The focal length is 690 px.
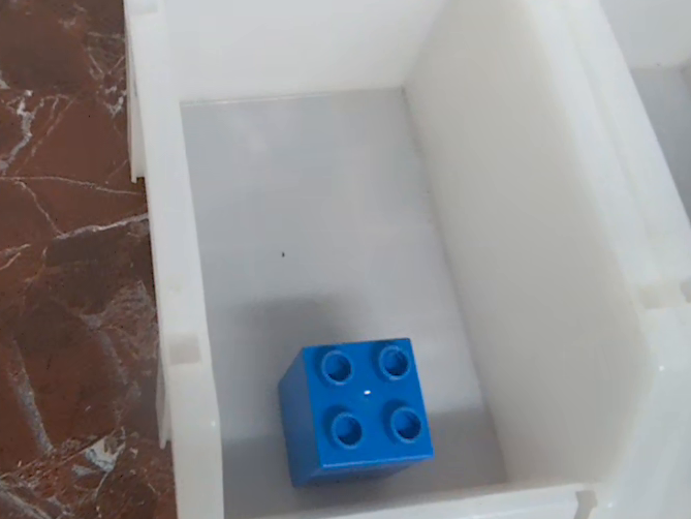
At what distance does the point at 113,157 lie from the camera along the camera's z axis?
9.78 inches

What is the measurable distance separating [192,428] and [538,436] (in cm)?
11.8

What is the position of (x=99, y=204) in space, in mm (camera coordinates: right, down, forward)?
(-89, -19, 240)

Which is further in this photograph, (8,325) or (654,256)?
(8,325)

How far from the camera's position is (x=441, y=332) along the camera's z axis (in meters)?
0.253

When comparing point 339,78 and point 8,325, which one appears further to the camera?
point 339,78

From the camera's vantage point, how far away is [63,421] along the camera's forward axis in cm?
20.7

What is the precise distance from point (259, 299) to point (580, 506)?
0.111 m

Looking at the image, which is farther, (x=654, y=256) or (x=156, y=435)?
(x=156, y=435)

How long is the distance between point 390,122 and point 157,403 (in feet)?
0.444

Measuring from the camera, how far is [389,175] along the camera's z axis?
27.3 centimetres

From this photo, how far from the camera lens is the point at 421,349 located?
24.9 cm

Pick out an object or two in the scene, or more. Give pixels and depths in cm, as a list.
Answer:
- blue brick (355, 409): 19.3 cm

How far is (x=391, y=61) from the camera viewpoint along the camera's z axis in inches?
10.74

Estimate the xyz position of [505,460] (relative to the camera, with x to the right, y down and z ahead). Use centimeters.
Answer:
(4.9, 6.2, 24.1)

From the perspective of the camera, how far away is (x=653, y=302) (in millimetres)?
184

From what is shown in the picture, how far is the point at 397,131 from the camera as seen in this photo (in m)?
0.281

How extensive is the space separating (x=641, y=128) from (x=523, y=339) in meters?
0.063
